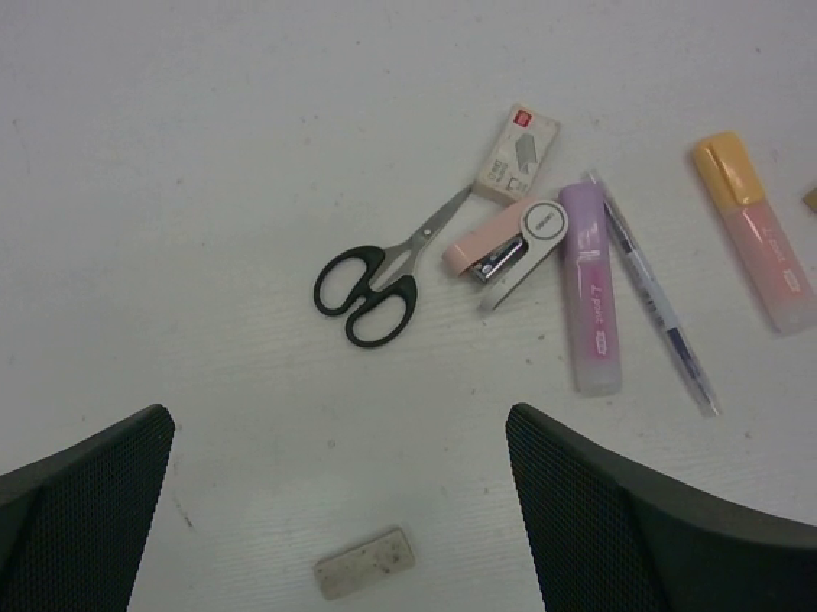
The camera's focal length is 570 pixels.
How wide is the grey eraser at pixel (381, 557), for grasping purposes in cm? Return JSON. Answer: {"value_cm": 2.1}
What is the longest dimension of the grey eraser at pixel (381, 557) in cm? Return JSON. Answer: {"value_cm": 5.4}
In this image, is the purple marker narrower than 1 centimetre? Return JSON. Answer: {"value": false}
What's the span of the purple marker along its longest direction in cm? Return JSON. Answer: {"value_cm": 11.8}
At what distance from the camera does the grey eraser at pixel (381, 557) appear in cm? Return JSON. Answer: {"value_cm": 30.8}
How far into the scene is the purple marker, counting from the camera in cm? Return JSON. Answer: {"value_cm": 30.8}
